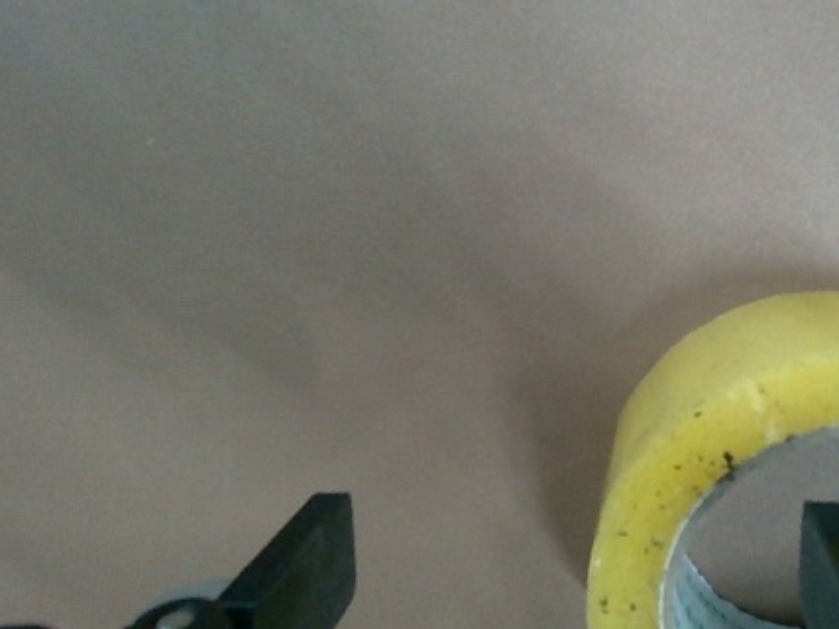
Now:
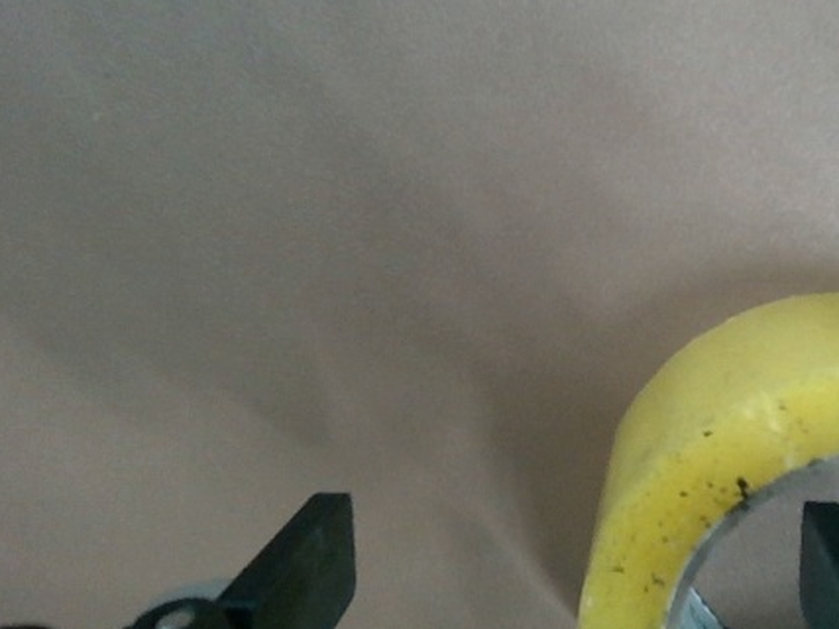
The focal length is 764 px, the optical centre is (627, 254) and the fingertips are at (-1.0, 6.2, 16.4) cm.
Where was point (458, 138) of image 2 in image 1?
[462, 146]
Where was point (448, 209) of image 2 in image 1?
[462, 218]
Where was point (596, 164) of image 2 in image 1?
[597, 178]
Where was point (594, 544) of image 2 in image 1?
[601, 512]
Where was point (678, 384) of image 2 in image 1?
[674, 372]
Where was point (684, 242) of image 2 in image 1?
[678, 248]
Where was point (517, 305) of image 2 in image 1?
[527, 305]
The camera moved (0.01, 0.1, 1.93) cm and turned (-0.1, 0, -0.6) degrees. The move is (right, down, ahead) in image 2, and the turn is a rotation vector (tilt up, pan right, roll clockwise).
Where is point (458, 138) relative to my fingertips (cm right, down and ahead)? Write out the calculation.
Match in image 1: (462, 146)
Lens distortion: small
Without the rotation = (462, 146) rotated by (0.1, 0, 0.6) degrees = (463, 143)
Parallax in x = 463 - 458 = 5 px, too small to triangulate
Estimated depth: about 16.3 cm
Right of the camera = (x - centre x) * depth / focal length = (458 - 627) * 16.3 / 764 = -3.6 cm
Down from the camera = (y - centre y) * depth / focal length = (138 - 254) * 16.3 / 764 = -2.5 cm
From the fingertips = (right, down, depth) - fingertips = (-3.6, -2.5, 16.3) - (-1.0, 6.2, 16.4) = (-2.6, -8.7, -0.1) cm
Between the fingers? no
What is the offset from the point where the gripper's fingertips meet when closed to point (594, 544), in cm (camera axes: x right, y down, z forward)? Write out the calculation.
Match in image 1: (601, 512)
Lens distortion: small
Without the rotation = (601, 512) rotated by (0.1, 0, 0.6) degrees = (598, 510)
Parallax in y = 510 - 544 = -34 px
Pixels from centre = 510 - 254 = 256 px
Depth = (focal length * move down - pixels from centre * move ahead) / parallax = (764 * 0.1 - 256 * 1.93) / (-34) = (76.4 - 494.08) / (-34) = -417.68 / (-34) = 12.3 cm
Right of the camera = (x - centre x) * depth / focal length = (594 - 627) * 12.3 / 764 = -0.5 cm
Down from the camera = (y - centre y) * depth / focal length = (544 - 254) * 12.3 / 764 = 4.7 cm
From the fingertips = (right, down, depth) - fingertips = (-0.5, 4.7, 12.3) - (-1.0, 6.2, 16.4) = (0.5, -1.5, -4.1) cm
Between the fingers? no
